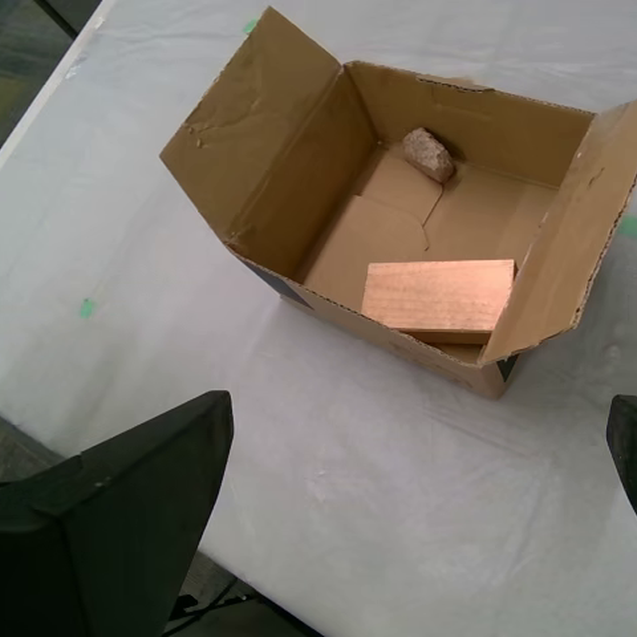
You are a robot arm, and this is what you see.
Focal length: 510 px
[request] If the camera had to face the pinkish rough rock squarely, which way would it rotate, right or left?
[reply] right
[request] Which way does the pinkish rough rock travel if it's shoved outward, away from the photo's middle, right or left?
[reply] right
